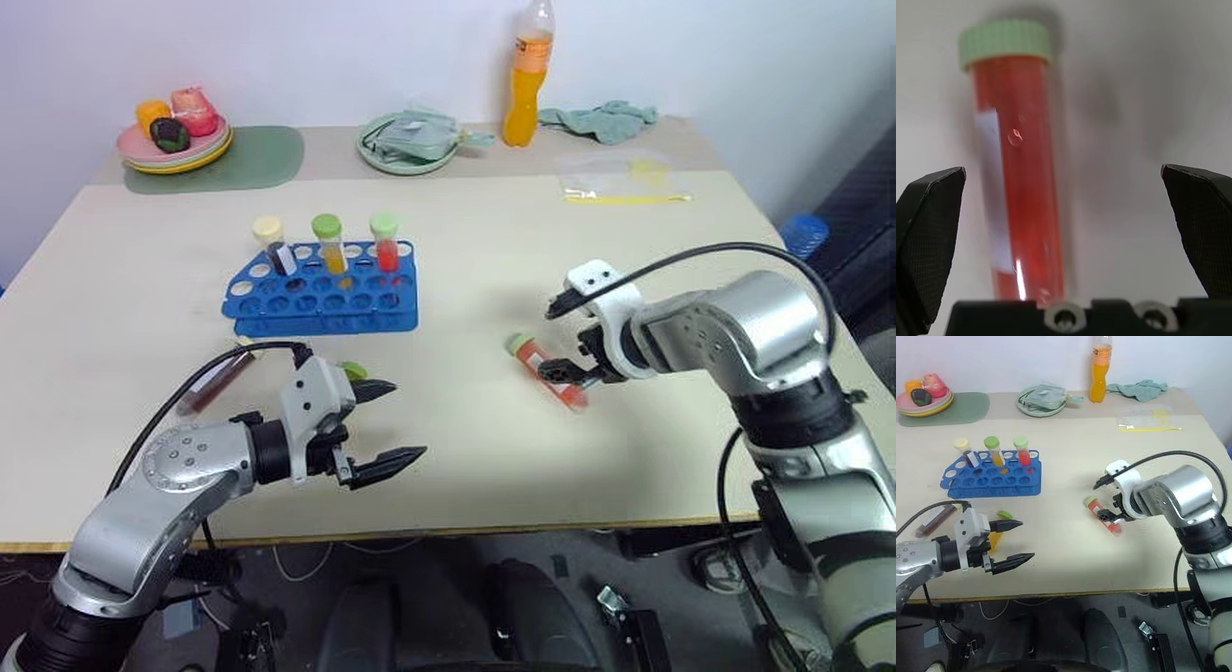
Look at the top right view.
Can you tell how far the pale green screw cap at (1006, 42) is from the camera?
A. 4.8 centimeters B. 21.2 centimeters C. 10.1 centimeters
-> C
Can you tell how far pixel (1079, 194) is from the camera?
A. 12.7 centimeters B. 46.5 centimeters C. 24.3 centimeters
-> A
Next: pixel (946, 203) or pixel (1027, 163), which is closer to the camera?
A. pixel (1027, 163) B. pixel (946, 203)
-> B
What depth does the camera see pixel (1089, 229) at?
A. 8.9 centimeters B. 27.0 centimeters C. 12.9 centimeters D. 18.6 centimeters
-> C
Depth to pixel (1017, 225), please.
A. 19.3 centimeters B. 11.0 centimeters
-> B
